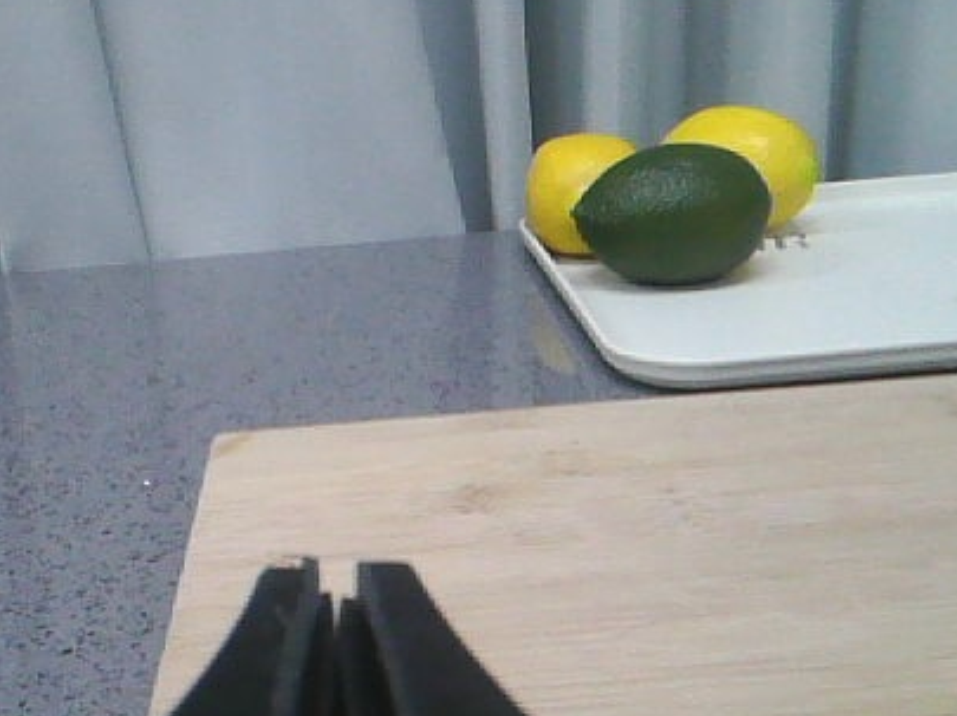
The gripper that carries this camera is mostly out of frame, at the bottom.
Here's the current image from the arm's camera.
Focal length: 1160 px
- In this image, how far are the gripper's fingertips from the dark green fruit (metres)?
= 0.442
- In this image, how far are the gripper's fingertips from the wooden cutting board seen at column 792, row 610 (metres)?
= 0.182
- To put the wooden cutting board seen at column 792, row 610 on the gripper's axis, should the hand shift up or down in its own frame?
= down
